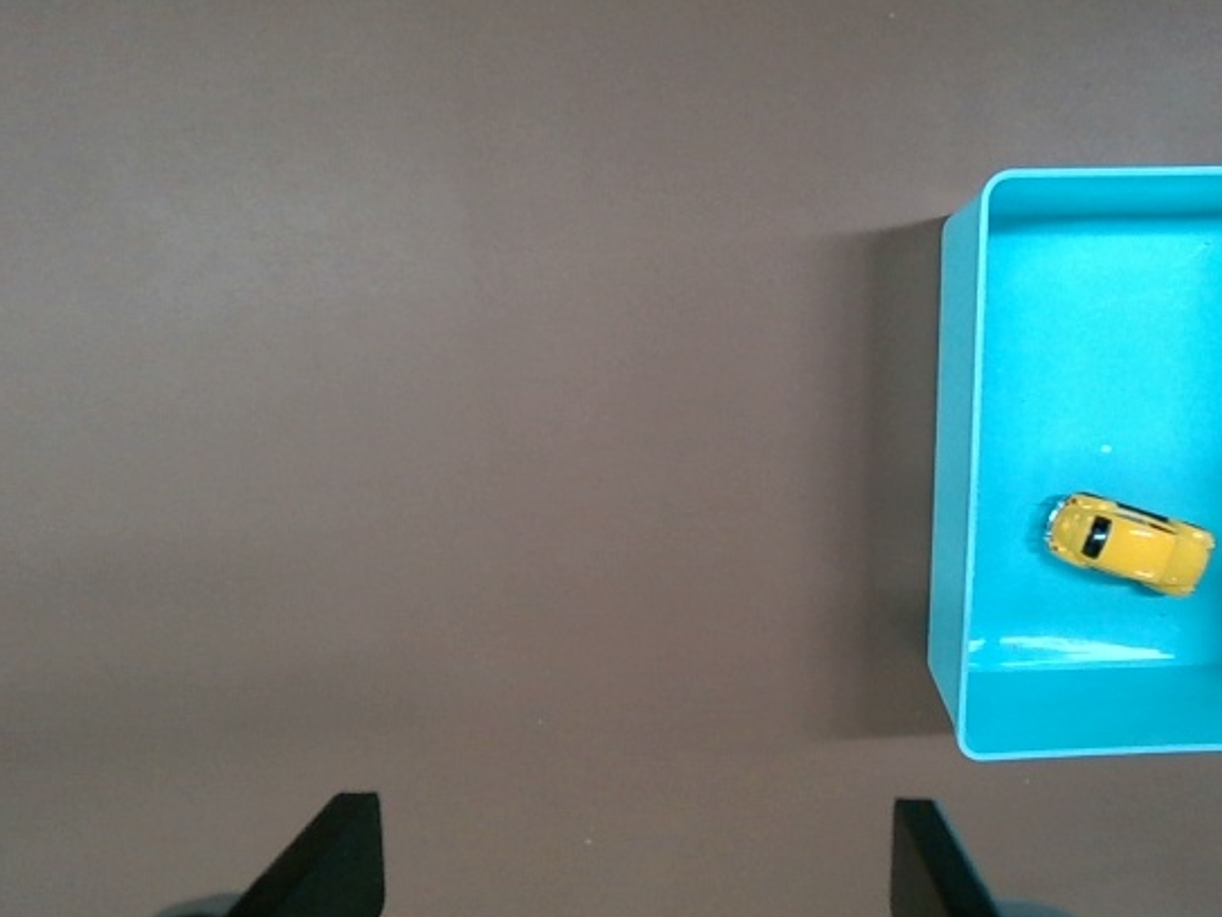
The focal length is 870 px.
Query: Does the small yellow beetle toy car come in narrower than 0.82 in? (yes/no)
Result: no
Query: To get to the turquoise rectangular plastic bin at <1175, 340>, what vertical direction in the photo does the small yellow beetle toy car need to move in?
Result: up
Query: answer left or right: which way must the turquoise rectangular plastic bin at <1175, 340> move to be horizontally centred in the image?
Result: left
